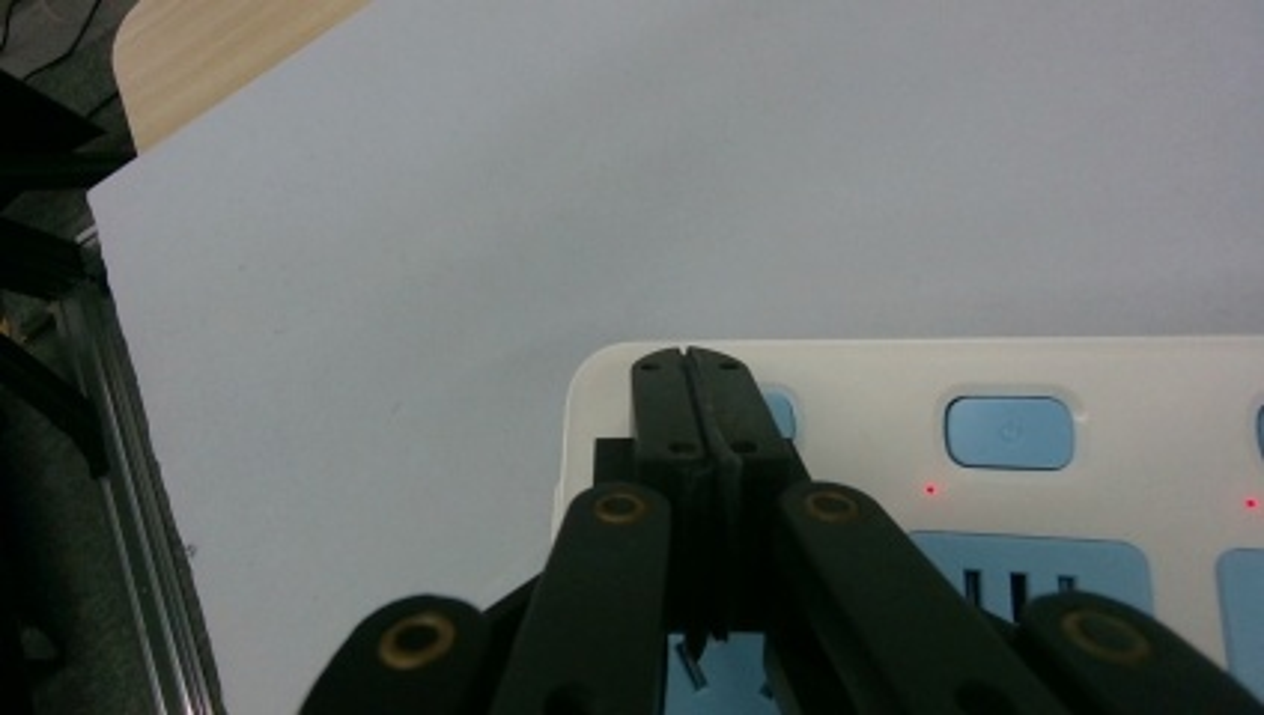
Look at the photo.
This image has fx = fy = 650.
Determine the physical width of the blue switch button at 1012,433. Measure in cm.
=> My estimate is 1 cm.
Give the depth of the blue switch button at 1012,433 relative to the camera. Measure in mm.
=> Roughly 101 mm from the viewpoint.
